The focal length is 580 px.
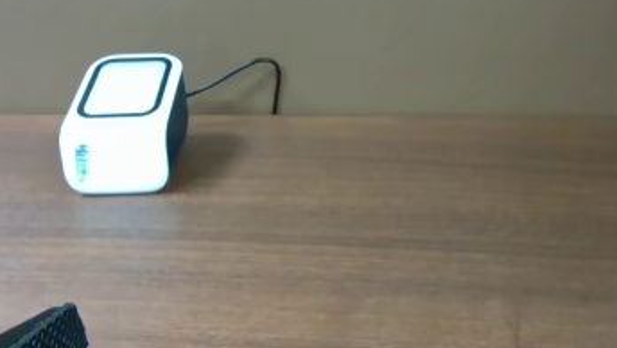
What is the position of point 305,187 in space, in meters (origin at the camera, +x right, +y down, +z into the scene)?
(-0.001, 0.011, 0.509)

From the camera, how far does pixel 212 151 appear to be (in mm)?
578

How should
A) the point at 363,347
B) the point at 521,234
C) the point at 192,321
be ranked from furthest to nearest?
the point at 521,234, the point at 192,321, the point at 363,347

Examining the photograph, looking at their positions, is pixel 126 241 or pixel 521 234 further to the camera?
pixel 126 241

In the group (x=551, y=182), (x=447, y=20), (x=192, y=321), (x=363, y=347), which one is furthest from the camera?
(x=447, y=20)

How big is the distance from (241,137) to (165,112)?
112 mm

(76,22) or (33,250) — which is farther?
(76,22)

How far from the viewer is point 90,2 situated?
0.622m

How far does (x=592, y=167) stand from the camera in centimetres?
50.5

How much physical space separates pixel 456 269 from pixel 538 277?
5.5 cm

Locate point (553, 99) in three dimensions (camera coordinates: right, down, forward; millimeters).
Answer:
(264, -80, 600)

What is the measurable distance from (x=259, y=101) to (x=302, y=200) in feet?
0.646

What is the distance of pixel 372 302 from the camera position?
38.0 cm

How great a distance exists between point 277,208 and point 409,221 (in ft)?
0.356

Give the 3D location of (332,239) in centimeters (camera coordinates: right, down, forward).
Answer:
(1.9, 4.8, 44.1)

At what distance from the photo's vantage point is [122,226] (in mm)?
476

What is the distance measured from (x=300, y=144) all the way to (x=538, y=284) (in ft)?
0.912

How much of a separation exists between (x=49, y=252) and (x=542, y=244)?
363mm

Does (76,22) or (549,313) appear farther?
(76,22)

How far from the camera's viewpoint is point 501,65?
1.932 ft

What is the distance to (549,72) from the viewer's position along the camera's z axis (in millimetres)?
585

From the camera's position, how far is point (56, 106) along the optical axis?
0.693 m

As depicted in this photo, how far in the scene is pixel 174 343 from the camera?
36.4 centimetres
